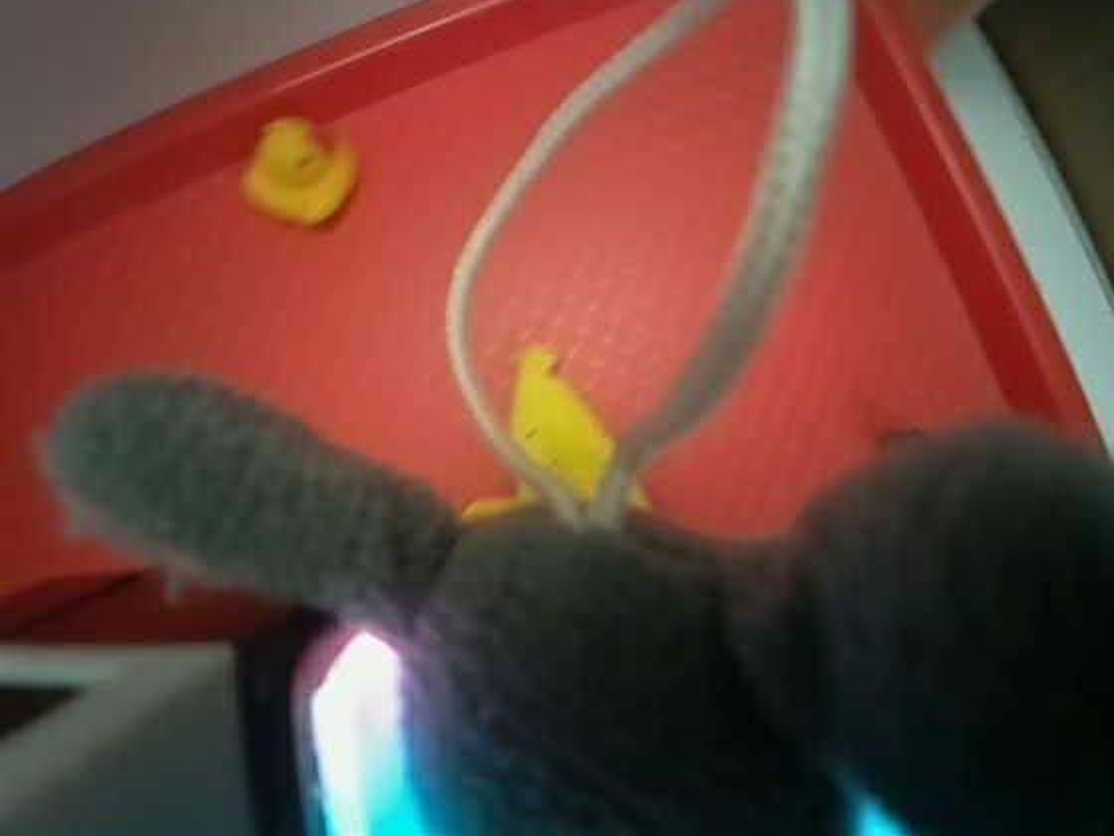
- Hey, how wide's the small yellow rubber duck at pixel (x=299, y=180)?
[A] 0.06 m [B] 0.03 m
- B
- What's the range from the camera to the small yellow rubber duck at pixel (x=299, y=180)?
[A] 0.20 m [B] 0.05 m [C] 0.10 m [D] 0.03 m
- A
- Measure how far the small yellow rubber duck at pixel (x=299, y=180) and the red plastic tray at pixel (x=140, y=259) are from each other.
[A] 0.12 m [B] 0.23 m [C] 0.06 m [D] 0.03 m
- C
